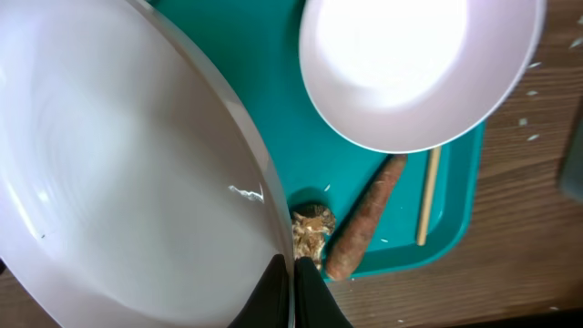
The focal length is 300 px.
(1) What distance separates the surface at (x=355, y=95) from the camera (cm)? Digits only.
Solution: 19.9
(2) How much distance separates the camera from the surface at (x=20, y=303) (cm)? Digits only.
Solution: 27.2
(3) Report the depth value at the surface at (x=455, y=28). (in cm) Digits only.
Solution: 18.1
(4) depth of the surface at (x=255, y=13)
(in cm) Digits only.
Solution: 18.0
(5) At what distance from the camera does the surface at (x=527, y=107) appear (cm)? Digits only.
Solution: 21.9
